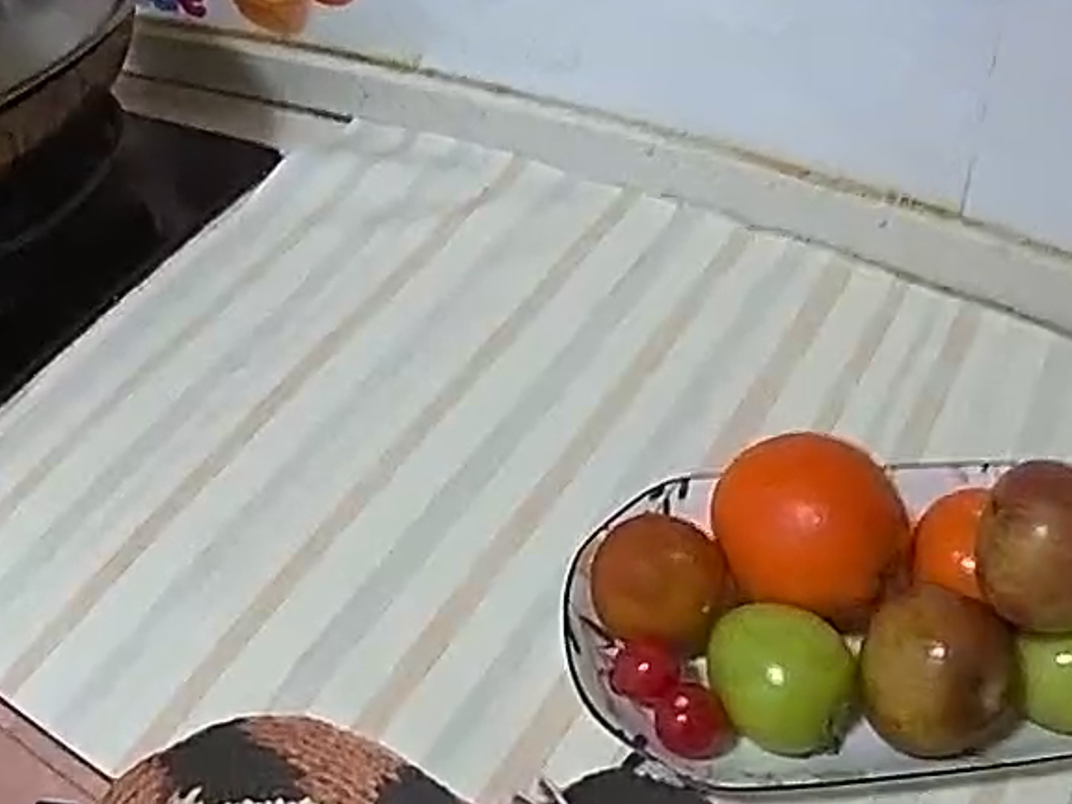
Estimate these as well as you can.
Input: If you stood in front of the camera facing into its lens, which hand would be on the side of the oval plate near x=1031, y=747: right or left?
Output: left
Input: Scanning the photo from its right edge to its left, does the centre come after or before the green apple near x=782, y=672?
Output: after
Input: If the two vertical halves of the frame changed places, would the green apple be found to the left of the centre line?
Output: yes
